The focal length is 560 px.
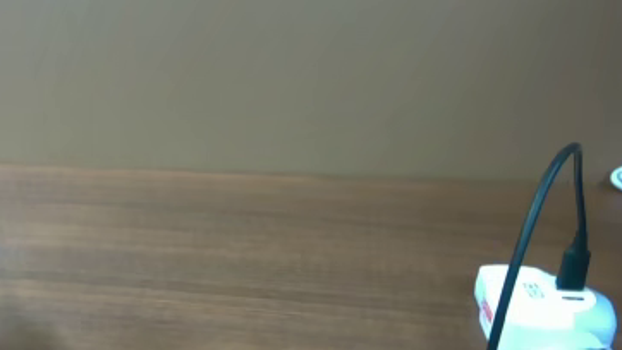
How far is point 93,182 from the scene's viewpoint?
60.8 cm

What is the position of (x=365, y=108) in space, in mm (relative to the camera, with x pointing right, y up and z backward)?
(57, 72, -624)

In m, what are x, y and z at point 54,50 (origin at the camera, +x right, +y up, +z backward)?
(-0.286, 0.139, -0.592)

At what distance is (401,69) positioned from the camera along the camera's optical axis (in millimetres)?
608

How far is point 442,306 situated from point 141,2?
41.9cm

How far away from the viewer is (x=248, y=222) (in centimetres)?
54.0

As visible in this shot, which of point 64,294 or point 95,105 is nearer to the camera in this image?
point 64,294

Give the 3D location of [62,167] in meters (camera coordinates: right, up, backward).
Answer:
(-0.302, 0.010, -0.645)

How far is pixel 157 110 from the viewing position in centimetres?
62.2

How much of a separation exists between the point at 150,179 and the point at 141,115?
0.244 feet

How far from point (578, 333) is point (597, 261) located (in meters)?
0.189

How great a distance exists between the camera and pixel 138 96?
0.615 meters

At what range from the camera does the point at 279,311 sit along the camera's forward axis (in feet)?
1.363

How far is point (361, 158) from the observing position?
648mm

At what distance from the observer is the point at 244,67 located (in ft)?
1.983

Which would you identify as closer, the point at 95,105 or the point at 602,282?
the point at 602,282

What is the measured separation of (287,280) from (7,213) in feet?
0.990

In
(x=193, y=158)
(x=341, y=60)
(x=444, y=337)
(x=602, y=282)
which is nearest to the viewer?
(x=444, y=337)

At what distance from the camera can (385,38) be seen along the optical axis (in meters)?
0.595

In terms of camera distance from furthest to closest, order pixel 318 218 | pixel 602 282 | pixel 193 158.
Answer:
pixel 193 158 > pixel 318 218 > pixel 602 282

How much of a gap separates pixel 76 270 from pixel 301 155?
289 millimetres

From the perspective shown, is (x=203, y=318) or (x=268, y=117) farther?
(x=268, y=117)

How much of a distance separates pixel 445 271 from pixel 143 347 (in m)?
0.253
